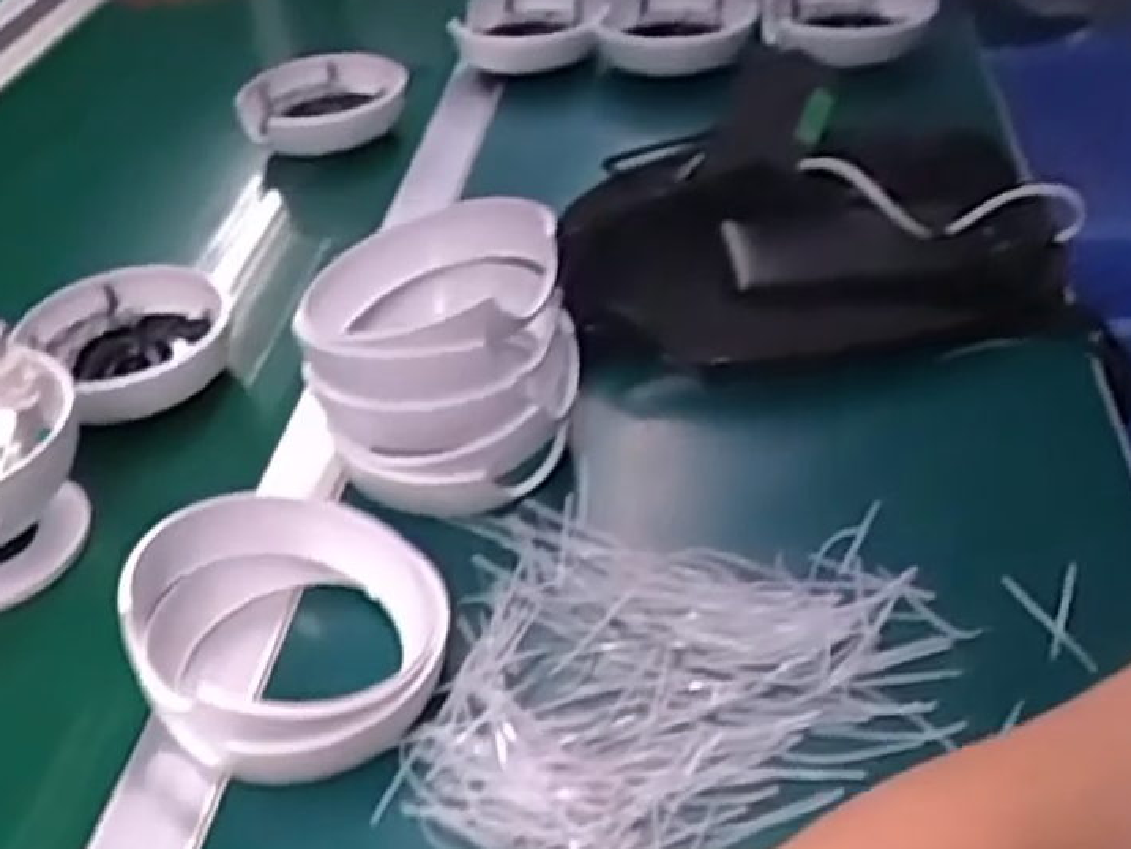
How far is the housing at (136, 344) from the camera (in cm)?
68.5
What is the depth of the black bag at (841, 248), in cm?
70.6
